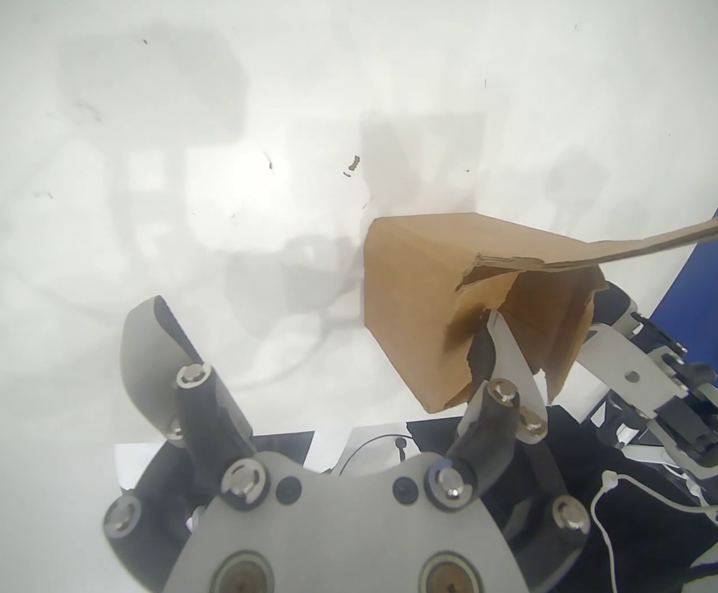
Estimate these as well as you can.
Operator: So which is further, pixel 487,482 or pixel 304,174?
A. pixel 304,174
B. pixel 487,482
Robot: A
Operator: So which is further, pixel 97,191 or pixel 118,331?
A. pixel 118,331
B. pixel 97,191
Robot: A
Operator: So which is further, pixel 271,139 or pixel 593,203?
A. pixel 271,139
B. pixel 593,203
Robot: B
Operator: the depth at pixel 124,241?
A. 7 centimetres
B. 12 centimetres
C. 24 centimetres
D. 4 centimetres
Robot: B
Operator: Please compute the straight-line distance between pixel 124,241 and pixel 593,203.
A. 34 centimetres
B. 19 centimetres
C. 60 centimetres
Robot: A
